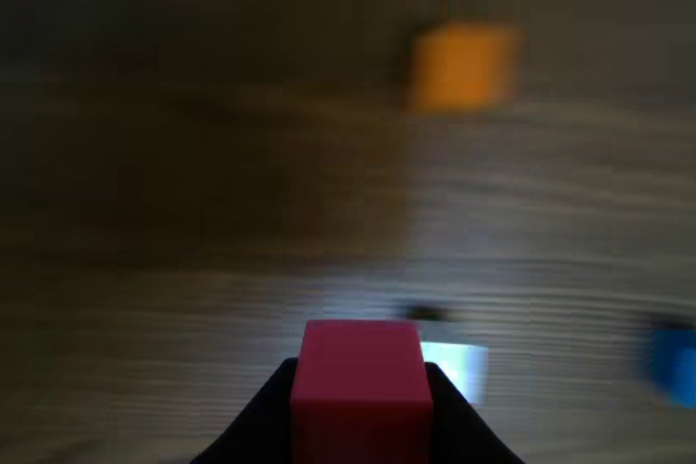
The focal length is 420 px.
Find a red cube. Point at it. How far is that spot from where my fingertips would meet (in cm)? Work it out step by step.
Where the fingertips would meet: at (356, 387), depth ≈ 9.6 cm
Red cube: at (360, 397), depth ≈ 7.4 cm
Ahead = object depth - fingertip depth = 7.4 - 9.6 = -2.2 cm
Right of the fingertips ≈ 0.1 cm
Down from the fingertips ≈ -0.7 cm
Distance = √(ahead² + right² + down²) = √((-2.2)² + 0.1² + (-0.7)²) = 2.3 cm
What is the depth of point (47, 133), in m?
0.175
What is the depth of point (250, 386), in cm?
19.5
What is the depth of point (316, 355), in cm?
8.5
